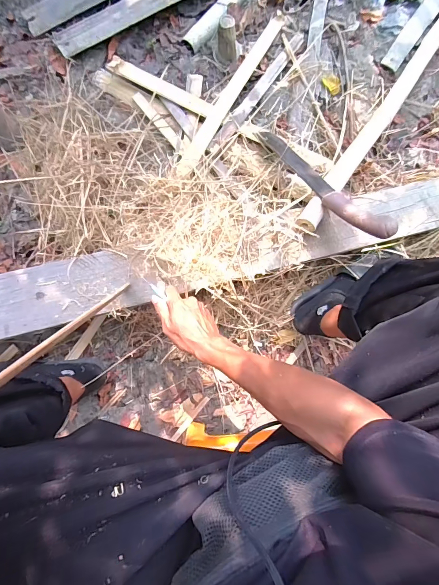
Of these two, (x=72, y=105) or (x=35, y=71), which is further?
(x=35, y=71)

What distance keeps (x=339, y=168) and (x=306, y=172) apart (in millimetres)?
79

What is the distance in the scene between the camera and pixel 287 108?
31.48 inches

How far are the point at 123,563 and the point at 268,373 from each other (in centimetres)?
23.3

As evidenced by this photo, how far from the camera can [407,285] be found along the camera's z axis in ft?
1.428

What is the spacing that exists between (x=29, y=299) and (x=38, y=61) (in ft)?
2.139

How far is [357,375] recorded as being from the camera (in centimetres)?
38.8

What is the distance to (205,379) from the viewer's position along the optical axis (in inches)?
28.97

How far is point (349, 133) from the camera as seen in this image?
80.1cm

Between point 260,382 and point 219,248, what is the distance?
26.5 cm

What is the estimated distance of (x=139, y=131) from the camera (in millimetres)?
754

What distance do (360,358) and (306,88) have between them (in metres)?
0.697

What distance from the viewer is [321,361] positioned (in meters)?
0.739

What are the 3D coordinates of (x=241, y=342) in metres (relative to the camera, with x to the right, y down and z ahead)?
(0.051, 0.113, 0.745)

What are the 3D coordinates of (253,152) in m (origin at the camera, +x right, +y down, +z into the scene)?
(0.080, -0.329, 0.770)

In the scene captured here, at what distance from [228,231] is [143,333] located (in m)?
0.300

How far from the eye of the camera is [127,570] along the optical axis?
302 millimetres

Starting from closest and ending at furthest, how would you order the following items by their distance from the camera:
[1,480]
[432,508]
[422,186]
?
[432,508] < [1,480] < [422,186]

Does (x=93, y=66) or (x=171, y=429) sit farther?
(x=93, y=66)

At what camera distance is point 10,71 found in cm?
80.0

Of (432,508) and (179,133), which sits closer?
(432,508)

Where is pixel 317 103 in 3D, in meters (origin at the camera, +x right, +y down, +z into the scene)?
(0.238, -0.461, 0.799)

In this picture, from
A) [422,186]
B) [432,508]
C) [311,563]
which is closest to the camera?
[432,508]
